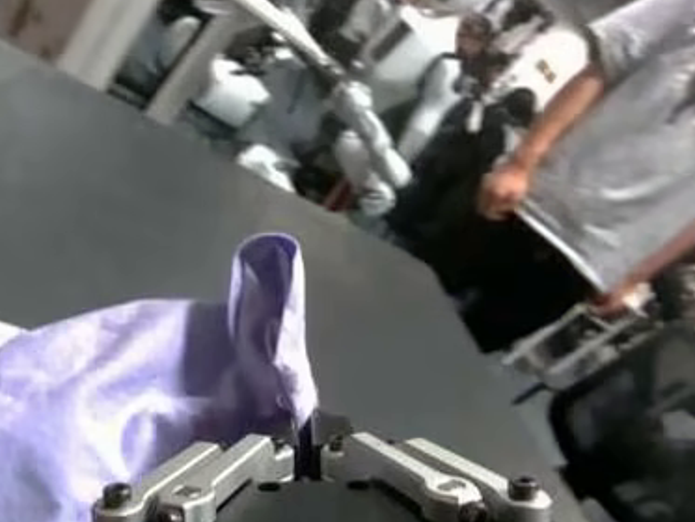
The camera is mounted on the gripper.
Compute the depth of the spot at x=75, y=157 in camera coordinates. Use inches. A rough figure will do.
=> 18 in
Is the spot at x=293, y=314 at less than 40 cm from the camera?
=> yes
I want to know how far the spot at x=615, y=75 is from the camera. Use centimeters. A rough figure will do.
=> 135 cm
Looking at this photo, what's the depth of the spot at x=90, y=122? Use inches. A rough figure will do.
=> 20 in
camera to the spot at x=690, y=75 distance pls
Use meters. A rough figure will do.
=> 1.31 m
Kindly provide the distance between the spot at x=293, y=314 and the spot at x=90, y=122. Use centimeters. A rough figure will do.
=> 33 cm
